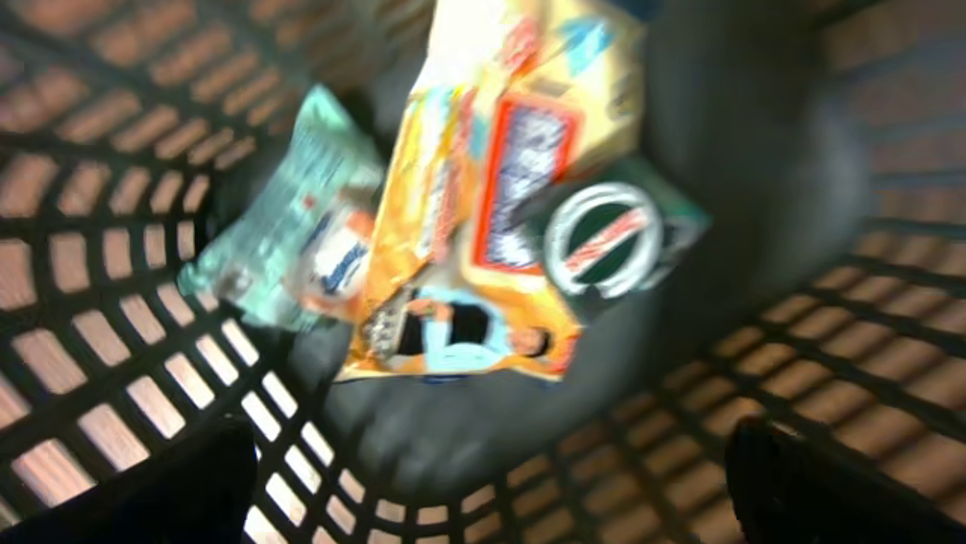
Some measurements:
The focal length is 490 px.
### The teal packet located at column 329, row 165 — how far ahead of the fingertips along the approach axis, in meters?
Looks like 0.16 meters.

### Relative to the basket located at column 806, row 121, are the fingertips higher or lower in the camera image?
The fingertips are lower in the camera image.

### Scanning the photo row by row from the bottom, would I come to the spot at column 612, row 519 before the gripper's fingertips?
Yes.

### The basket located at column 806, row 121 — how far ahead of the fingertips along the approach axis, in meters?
Looks like 0.23 meters.

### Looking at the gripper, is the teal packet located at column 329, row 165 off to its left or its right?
I'd say left.

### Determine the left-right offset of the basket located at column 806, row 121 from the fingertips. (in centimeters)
Estimate: 19 centimeters right.

